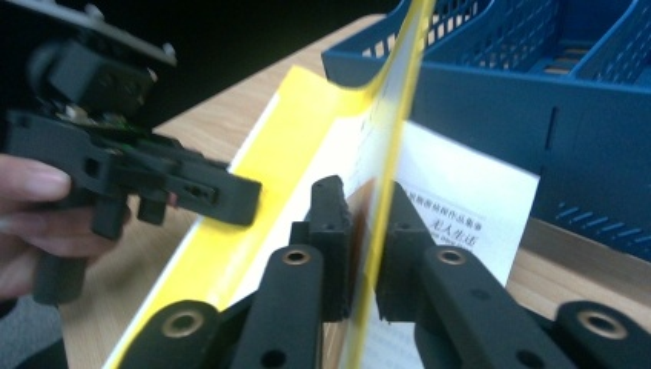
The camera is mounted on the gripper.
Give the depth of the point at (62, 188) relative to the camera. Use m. Approx. 0.163 metres
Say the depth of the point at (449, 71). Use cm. Approx. 18.6 centimetres
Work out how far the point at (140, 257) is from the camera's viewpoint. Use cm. Approx. 26.3 centimetres
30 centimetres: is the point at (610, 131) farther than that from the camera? No
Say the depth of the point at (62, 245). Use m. Approx. 0.182 metres
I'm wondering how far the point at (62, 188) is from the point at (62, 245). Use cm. Approx. 3.9 centimetres
